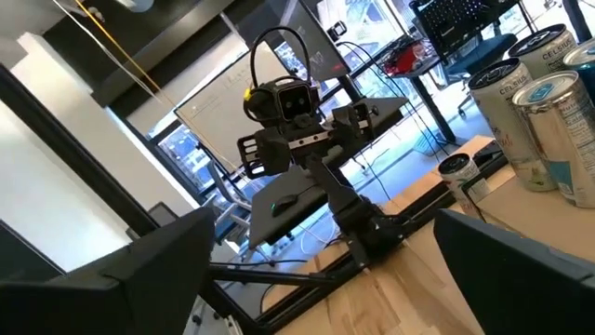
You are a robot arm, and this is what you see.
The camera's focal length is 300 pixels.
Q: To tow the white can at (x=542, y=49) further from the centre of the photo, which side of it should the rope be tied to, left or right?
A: right
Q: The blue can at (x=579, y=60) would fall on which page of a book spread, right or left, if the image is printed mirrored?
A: left
